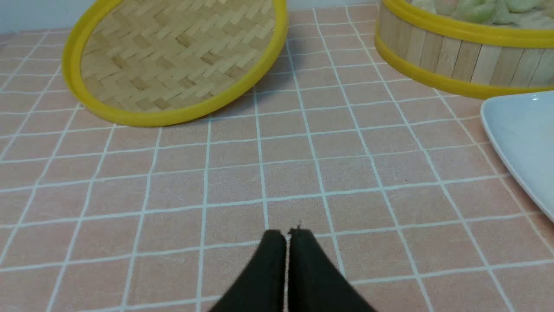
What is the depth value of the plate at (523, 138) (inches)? 13.5 inches.
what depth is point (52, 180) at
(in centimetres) 33.9 centimetres.
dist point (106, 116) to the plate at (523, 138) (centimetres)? 38.9 centimetres.
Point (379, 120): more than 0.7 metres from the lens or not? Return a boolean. False
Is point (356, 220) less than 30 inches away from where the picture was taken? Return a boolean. True
